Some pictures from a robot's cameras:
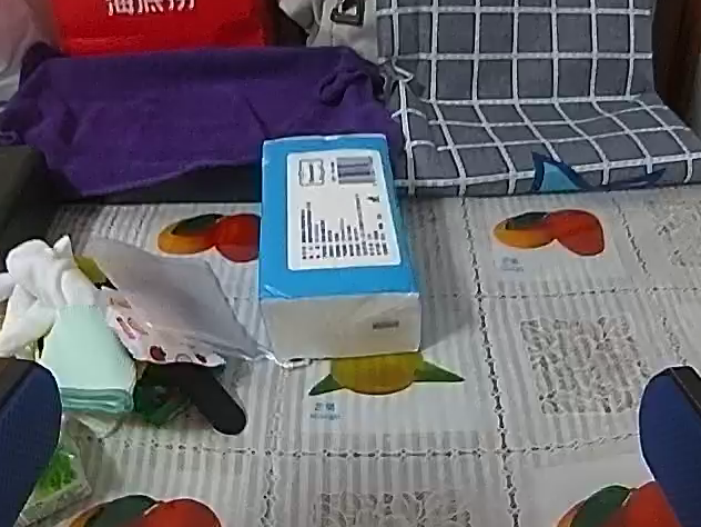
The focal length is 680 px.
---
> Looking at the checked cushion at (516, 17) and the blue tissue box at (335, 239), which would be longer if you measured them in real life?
the checked cushion
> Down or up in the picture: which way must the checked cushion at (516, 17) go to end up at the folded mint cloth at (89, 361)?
down
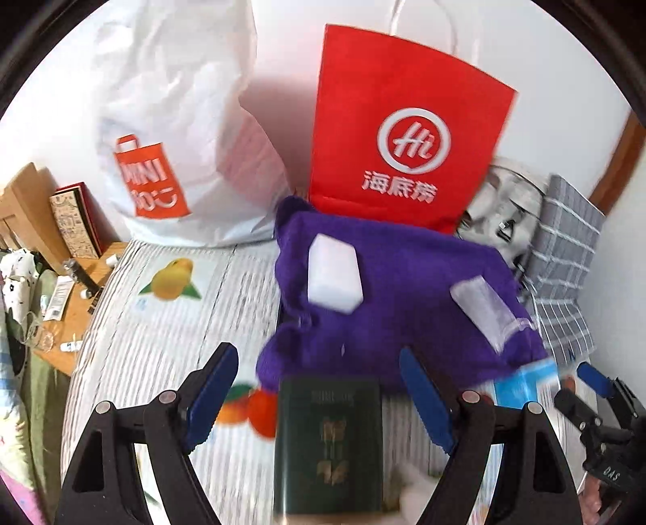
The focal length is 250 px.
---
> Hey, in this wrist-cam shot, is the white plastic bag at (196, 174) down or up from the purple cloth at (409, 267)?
up
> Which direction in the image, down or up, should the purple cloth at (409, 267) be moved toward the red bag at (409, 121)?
up
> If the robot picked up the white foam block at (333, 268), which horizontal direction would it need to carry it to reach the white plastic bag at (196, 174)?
left
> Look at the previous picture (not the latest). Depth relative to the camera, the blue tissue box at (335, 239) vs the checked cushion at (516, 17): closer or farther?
closer
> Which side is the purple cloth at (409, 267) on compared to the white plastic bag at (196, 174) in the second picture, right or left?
right
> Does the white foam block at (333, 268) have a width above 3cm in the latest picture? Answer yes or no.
yes
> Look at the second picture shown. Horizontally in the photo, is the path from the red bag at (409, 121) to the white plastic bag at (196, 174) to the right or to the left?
left
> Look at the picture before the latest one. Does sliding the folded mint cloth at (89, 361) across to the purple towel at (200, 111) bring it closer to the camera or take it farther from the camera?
farther
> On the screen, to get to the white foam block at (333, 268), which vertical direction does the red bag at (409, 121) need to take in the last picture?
down
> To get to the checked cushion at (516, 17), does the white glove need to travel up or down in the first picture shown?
up
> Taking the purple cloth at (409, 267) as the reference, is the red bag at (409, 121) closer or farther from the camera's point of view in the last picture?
closer
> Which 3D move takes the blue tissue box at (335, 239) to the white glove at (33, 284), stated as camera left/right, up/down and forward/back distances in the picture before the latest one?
left by 17.9cm / down by 2.6cm / back by 3.5cm
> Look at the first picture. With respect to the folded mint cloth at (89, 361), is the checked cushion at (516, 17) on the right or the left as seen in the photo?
right
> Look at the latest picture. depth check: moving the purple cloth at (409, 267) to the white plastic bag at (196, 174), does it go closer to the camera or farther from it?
closer
